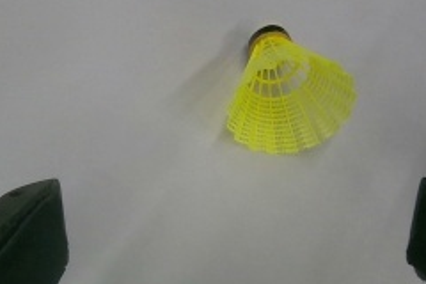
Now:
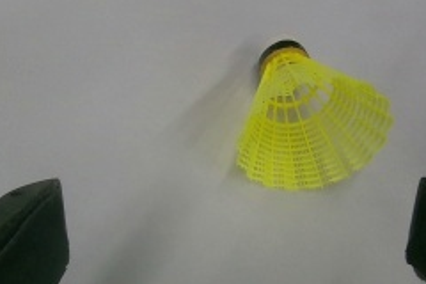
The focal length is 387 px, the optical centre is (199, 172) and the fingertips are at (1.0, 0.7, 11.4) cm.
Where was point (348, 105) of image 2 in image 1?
[322, 83]
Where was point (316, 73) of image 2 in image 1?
[297, 55]
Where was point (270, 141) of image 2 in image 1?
[255, 111]
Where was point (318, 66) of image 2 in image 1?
[299, 49]
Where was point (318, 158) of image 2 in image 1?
[295, 128]
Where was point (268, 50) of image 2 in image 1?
[257, 33]
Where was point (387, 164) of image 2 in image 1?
[354, 137]
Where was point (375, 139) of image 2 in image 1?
[342, 111]
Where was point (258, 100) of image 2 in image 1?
[246, 76]
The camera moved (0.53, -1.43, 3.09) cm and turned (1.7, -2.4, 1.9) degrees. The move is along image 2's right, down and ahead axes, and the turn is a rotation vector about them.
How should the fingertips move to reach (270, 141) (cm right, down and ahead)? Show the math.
In image 1: (255, 111)
Lens distortion: small
Corrected for the turn = (255, 111) rotated by (-1.7, 2.4, -1.9) degrees = (270, 120)
Shift in y = 120 - 141 = -21 px
Pixels from centre = 120 - 172 = -52 px
Depth = (focal length × move down - pixels from centre × move ahead) / shift = (387 × (-1.43) - (-52) × 3.09) / (-21) = (-553.41 - (-160.68)) / (-21) = -392.73 / (-21) = 18.7 cm
Right of the camera = (x - centre x) × depth / focal length = (270 - 199) × 18.7 / 387 = 3.4 cm
Down from the camera = (y - centre y) × depth / focal length = (141 - 172) × 18.7 / 387 = -1.5 cm
From the fingertips = (right, down, depth) - fingertips = (3.4, -1.5, 18.7) - (1.0, 0.7, 11.4) = (2.4, -2.2, 7.3) cm
Is that point where the fingertips would close? no
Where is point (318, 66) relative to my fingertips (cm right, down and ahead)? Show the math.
In image 1: (299, 49)
Lens distortion: small, but the point shifts too little to triangulate reliably
Estimated depth ≈ 17.0 cm
Right of the camera = (x - centre x) × depth / focal length = (318 - 199) × 17.0 / 387 = 5.2 cm
Down from the camera = (y - centre y) × depth / focal length = (66 - 172) × 17.0 / 387 = -4.7 cm
From the fingertips = (right, down, depth) - fingertips = (5.2, -4.7, 17.0) - (1.0, 0.7, 11.4) = (4.2, -5.4, 5.6) cm
Is that point where the fingertips would close? no
